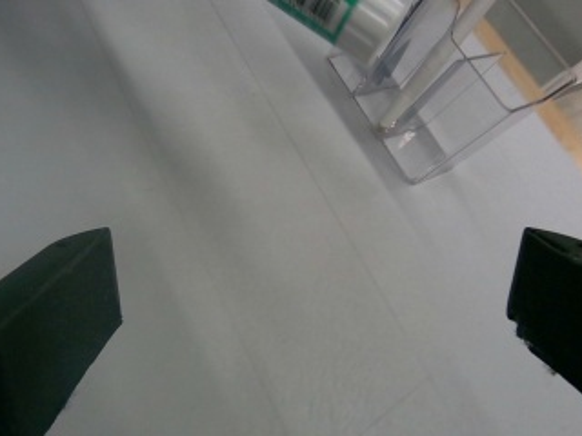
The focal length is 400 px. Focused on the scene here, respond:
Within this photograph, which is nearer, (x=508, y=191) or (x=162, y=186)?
(x=162, y=186)

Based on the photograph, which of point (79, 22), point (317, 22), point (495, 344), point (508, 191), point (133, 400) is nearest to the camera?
point (317, 22)

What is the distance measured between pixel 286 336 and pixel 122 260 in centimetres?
9.1

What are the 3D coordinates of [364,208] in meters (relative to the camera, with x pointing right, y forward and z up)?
(0.049, 0.267, 0.007)

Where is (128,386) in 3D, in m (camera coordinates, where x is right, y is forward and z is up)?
(-0.071, 0.169, -0.073)

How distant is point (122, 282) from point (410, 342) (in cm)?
16.5

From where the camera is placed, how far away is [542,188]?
0.366 meters

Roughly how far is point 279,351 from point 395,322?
0.255 feet

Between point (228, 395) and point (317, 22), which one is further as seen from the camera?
point (228, 395)

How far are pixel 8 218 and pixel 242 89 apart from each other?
0.160 m

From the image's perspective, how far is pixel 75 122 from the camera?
0.209 m

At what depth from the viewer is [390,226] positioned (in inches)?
10.61

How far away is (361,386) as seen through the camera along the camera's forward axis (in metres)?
0.212

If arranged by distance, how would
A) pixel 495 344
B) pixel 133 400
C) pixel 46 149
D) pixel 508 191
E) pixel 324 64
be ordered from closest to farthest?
pixel 133 400
pixel 46 149
pixel 495 344
pixel 324 64
pixel 508 191

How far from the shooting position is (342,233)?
251mm

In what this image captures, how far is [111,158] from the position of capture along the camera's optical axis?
209 millimetres

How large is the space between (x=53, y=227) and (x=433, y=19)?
239 mm

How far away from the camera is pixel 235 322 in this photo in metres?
0.199

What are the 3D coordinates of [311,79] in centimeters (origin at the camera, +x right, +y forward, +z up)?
(1.6, 30.2, 10.6)

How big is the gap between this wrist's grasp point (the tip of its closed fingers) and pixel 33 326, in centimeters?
7.0

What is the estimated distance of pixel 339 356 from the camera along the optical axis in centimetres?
21.4

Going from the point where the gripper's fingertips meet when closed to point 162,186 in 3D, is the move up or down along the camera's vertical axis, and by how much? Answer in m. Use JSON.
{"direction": "up", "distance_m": 0.024}

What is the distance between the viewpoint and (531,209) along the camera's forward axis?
0.345 m

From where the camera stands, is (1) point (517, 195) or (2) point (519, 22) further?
(1) point (517, 195)

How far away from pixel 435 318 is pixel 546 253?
0.183m

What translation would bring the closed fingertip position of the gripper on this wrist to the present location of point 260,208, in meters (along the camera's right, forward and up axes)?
(-0.022, 0.121, 0.012)

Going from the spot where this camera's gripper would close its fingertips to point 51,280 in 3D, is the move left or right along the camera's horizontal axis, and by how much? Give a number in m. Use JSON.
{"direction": "left", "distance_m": 0.045}
